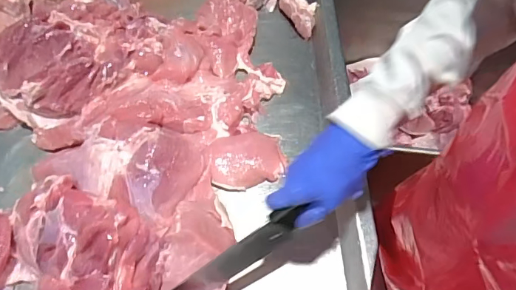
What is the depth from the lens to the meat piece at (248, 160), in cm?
66.9
